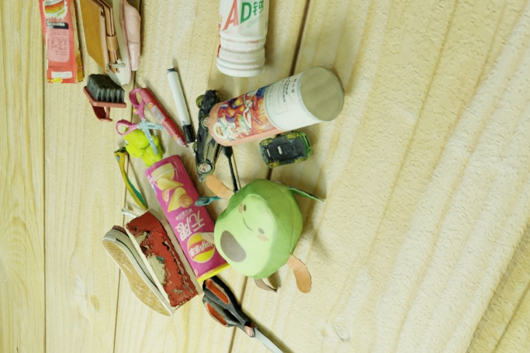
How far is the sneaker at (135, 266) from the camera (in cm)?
137.9
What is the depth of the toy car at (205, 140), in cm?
112.3
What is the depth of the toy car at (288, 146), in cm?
98.9
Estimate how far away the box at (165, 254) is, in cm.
127.3
